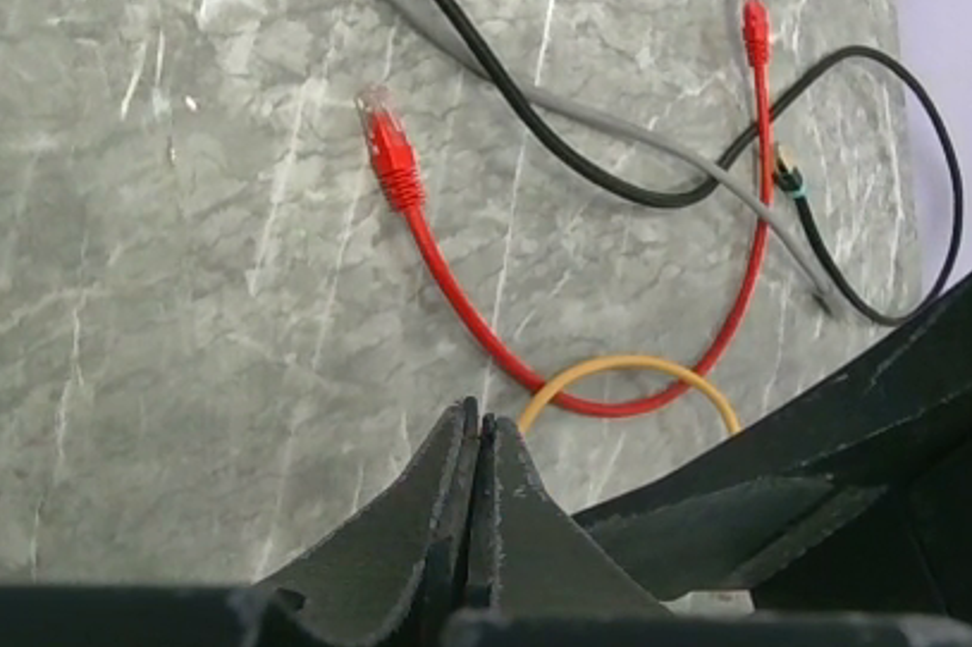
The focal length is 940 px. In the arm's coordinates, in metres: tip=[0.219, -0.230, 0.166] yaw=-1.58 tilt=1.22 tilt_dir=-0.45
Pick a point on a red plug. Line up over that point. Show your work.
Red plug: pixel (395, 163)
Spot straight below the gripper: (73, 436)
Gap right in the picture ≈ 0.095 m
Gap up in the picture ≈ 0.096 m
Picture right, in the arm's axes = (cos(yaw), sin(yaw)) = (cos(-1.58), sin(-1.58)) = (-0.009, -1.000)
Picture up, in the arm's axes = (-sin(yaw), cos(yaw)) = (1.000, -0.009)
Move = gap right * picture right + gap up * picture up = 0.095 * (-0.009, -1.000) + 0.096 * (1.000, -0.009) = (0.095, -0.096) m
New position = tip + move = (0.219, -0.230) + (0.095, -0.096) = (0.314, -0.326) m
Distance to move = sqrt(0.095^2 + (-0.096)^2) = 0.135 m
Lined up before the move (within 0.02 m)? 0.135 >= 0.02, so no
